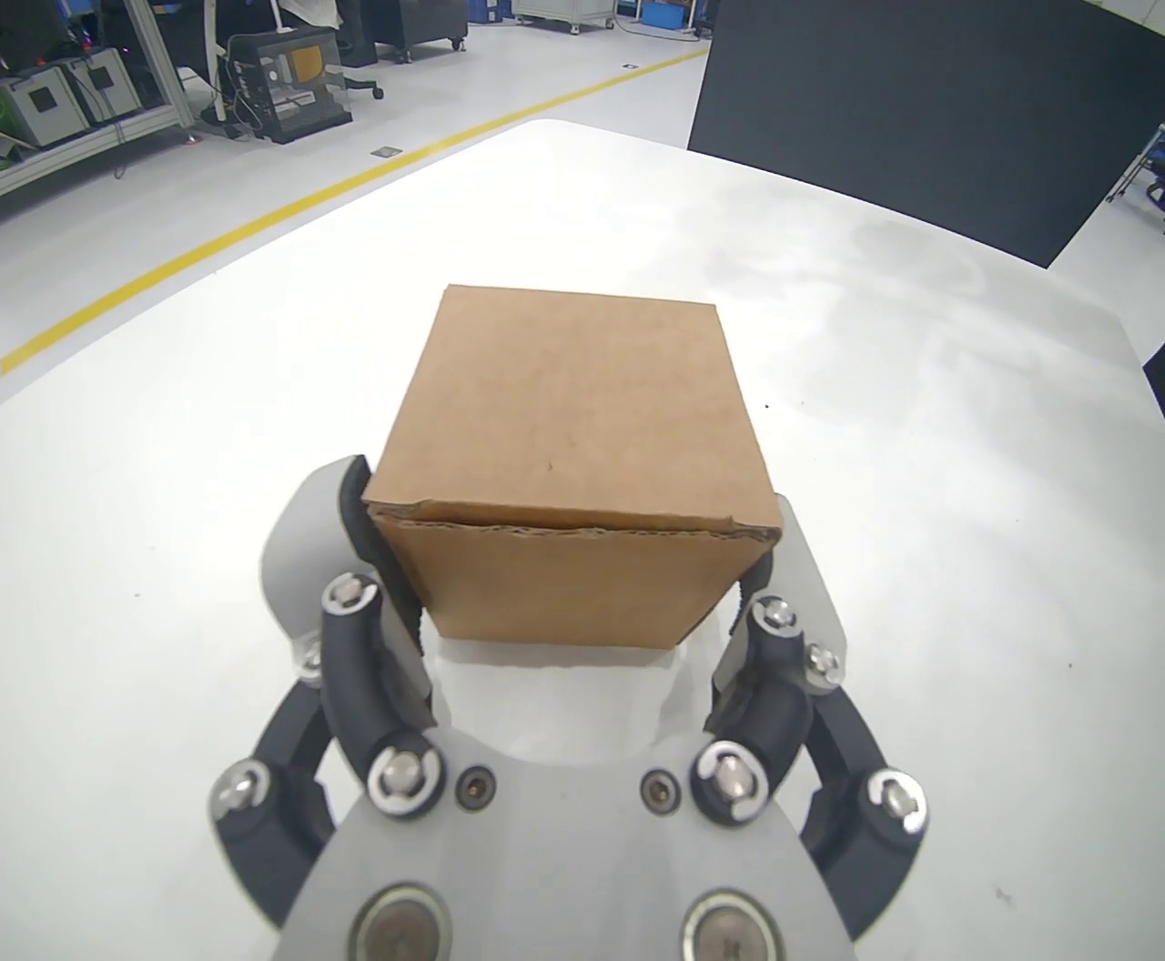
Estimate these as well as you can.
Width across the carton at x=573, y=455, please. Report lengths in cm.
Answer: 8.4
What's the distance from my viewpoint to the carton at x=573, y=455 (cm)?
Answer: 9.5
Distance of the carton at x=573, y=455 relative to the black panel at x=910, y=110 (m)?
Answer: 1.048
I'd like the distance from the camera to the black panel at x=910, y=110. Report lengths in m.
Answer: 0.678
